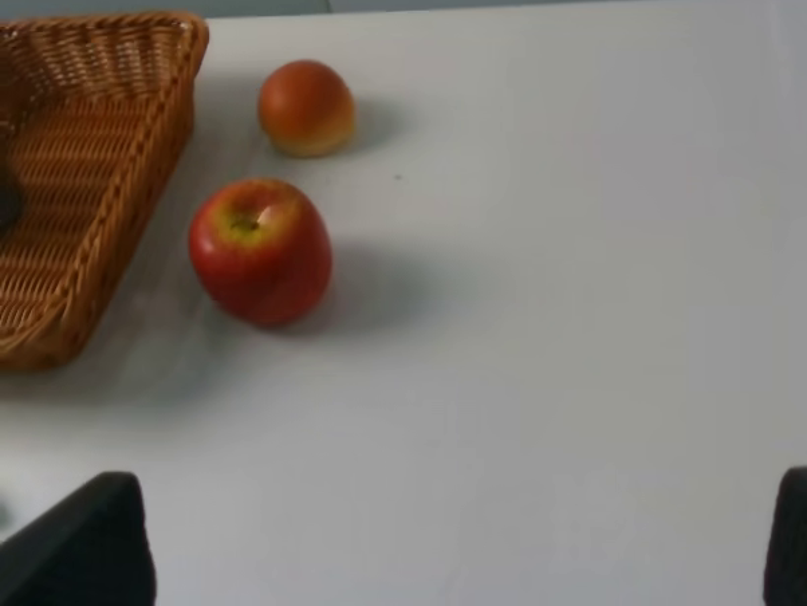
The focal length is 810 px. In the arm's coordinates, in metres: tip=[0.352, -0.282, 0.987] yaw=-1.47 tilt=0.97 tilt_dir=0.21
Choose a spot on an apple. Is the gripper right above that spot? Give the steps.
Apple: at (262, 250)
Spot straight below the gripper: below the picture
Gap right in the picture ≈ -0.130 m
Gap up in the picture ≈ 0.216 m
Picture right, in the arm's axes = (cos(yaw), sin(yaw)) = (cos(-1.47), sin(-1.47)) = (0.101, -0.995)
Picture up, in the arm's axes = (-sin(yaw), cos(yaw)) = (0.995, 0.101)
Move = gap right · picture right + gap up · picture up = -0.130 · (0.101, -0.995) + 0.216 · (0.995, 0.101) = (0.202, 0.151) m
Goal = tip + move = (0.352, -0.282) + (0.202, 0.151) = (0.554, -0.131) m
Distance to move = √(0.202² + 0.151²) = 0.252 m
Lined up (within 0.02 m)? 0.252 ≥ 0.02, so no
